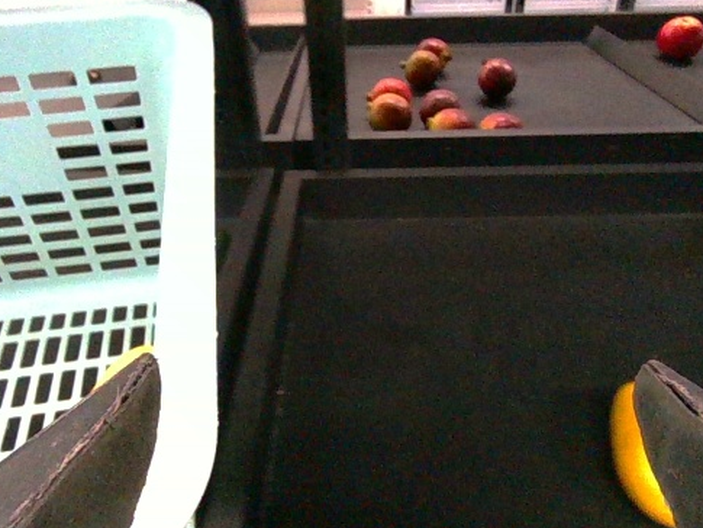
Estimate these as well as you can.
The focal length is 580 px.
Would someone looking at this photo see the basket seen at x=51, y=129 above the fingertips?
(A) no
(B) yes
B

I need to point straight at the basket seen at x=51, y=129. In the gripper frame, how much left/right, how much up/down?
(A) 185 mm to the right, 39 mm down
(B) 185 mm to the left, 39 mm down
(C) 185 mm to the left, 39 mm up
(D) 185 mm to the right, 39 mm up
B

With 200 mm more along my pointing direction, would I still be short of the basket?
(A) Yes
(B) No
A

